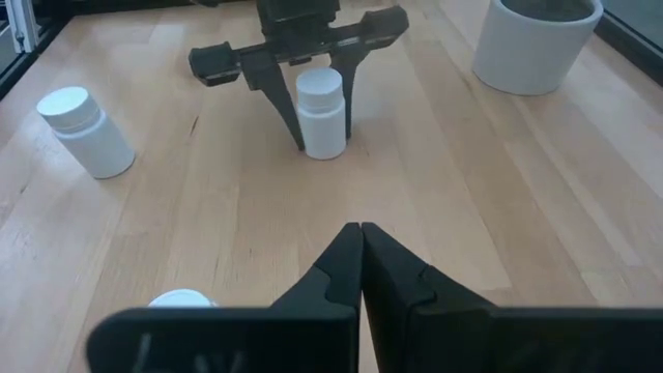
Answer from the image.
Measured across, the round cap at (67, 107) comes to 0.036 m.
